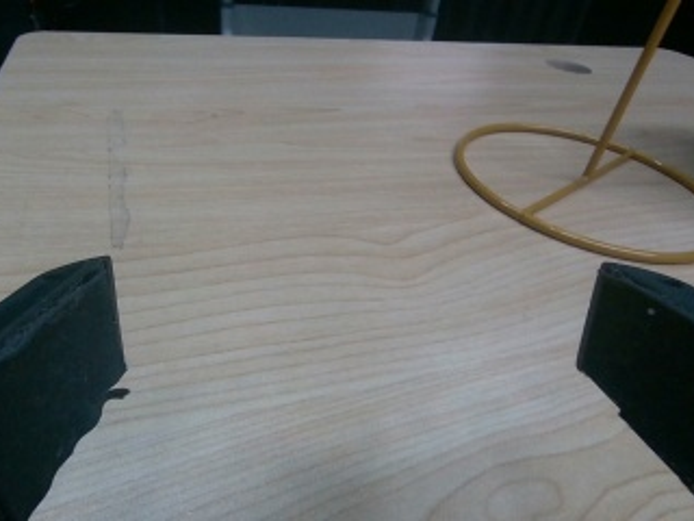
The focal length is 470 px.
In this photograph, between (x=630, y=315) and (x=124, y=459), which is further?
(x=124, y=459)

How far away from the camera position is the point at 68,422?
68mm

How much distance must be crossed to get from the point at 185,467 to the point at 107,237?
116 millimetres

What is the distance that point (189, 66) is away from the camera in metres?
0.39

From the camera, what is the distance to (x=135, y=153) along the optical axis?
260 millimetres

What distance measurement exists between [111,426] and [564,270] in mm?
203

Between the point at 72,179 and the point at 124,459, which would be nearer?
the point at 124,459

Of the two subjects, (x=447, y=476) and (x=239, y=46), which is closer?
(x=447, y=476)

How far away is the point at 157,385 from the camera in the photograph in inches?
5.78

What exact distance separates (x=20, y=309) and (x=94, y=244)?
0.15 metres

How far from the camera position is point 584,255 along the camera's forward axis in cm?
24.4

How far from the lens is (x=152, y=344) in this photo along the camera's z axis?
15.9 cm

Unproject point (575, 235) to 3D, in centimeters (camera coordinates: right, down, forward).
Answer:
(11.5, -1.3, 24.9)

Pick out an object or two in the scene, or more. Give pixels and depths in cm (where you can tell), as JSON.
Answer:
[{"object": "slim yellow rod", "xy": [630, 90], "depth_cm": 27.1}, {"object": "light wooden table", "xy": [302, 261], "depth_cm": 20.7}, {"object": "yellow wire ring", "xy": [595, 194]}]

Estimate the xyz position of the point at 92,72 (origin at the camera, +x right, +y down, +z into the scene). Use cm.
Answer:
(-19.7, -14.5, 34.6)

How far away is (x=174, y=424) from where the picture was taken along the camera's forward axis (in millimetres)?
137

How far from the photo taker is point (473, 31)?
236.1cm
